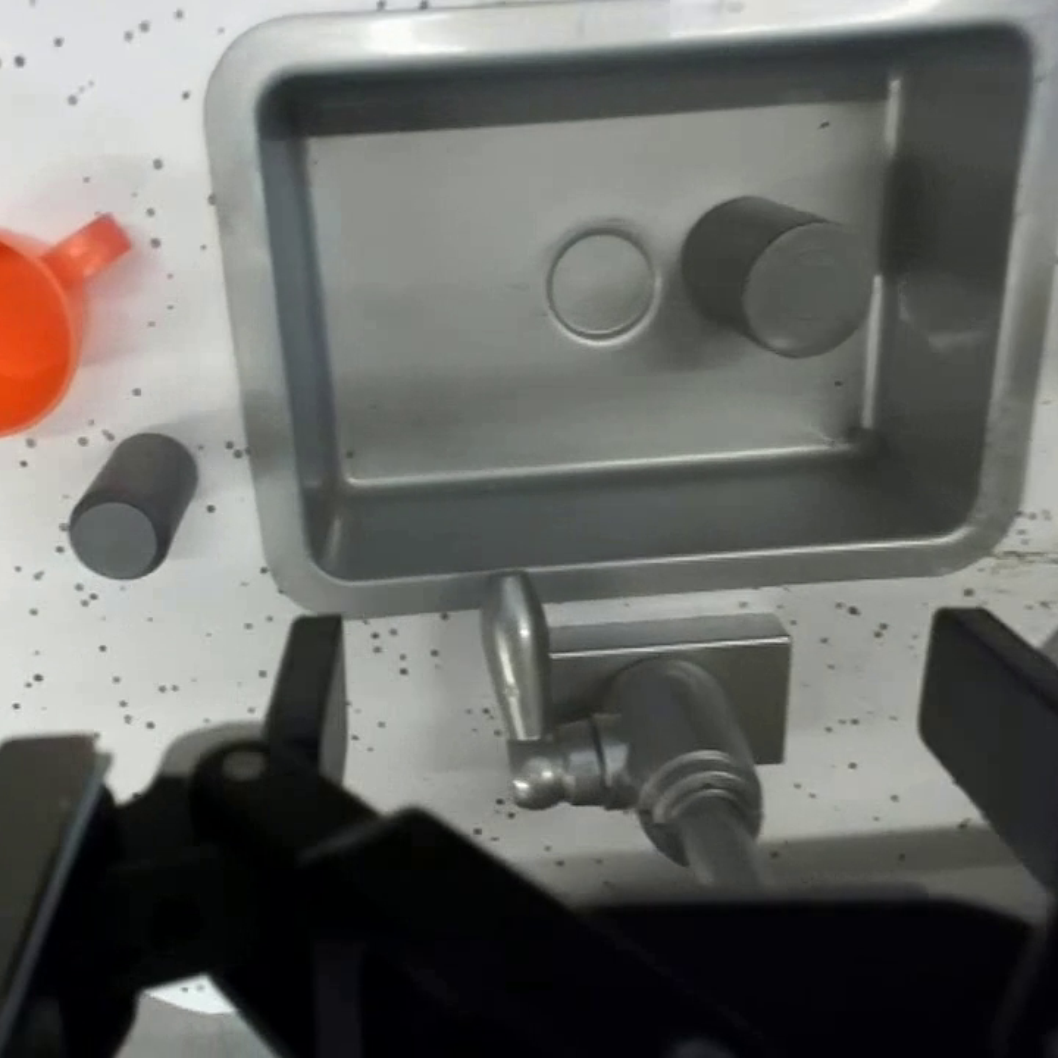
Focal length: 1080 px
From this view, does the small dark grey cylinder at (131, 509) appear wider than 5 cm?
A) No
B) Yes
A)
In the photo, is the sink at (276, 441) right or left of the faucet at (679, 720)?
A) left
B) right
A)
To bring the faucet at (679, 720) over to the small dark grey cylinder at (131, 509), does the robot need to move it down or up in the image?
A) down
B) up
B)
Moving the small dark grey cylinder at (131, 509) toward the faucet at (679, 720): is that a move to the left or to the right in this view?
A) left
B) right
B)
